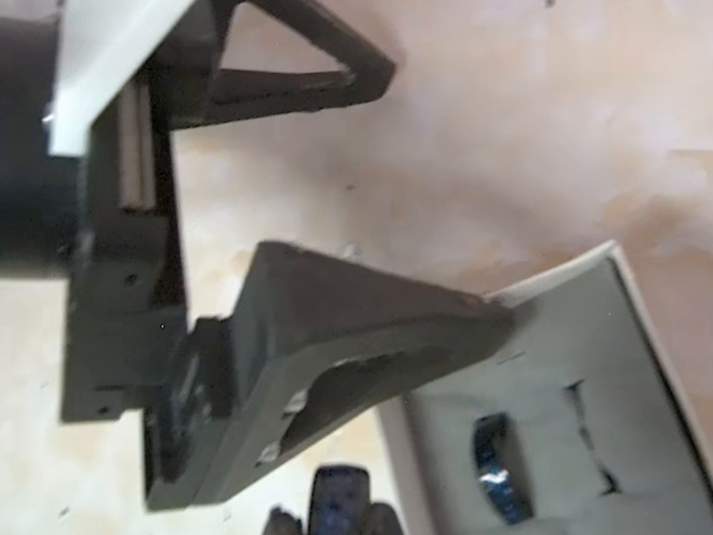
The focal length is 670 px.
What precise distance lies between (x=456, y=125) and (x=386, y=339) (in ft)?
0.36

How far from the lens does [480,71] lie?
0.22 metres

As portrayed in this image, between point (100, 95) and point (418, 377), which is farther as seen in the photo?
point (418, 377)

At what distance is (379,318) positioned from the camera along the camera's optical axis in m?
0.13

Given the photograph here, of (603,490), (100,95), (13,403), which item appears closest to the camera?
(100,95)

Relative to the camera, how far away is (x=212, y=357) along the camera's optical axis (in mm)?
132

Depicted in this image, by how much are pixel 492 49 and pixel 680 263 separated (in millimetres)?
88

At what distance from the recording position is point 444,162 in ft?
0.73

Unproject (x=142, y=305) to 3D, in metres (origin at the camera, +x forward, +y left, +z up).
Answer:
(0.126, 0.040, -0.006)

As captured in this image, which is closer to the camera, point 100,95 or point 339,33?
point 100,95

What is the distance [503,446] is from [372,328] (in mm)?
65

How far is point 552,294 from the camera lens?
0.17m

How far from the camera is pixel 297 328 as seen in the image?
11.4 centimetres

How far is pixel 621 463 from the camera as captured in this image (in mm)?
156

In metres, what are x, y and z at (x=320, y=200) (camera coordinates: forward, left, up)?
(0.241, 0.013, 0.024)

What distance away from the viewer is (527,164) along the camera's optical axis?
0.21 metres

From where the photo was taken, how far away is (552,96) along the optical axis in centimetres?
21.0

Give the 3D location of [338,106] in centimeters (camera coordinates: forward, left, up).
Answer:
(22.9, 0.7, 5.4)

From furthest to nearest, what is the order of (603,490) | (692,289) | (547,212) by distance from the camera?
(547,212)
(692,289)
(603,490)

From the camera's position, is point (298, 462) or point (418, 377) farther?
point (298, 462)

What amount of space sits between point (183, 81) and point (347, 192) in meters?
0.10
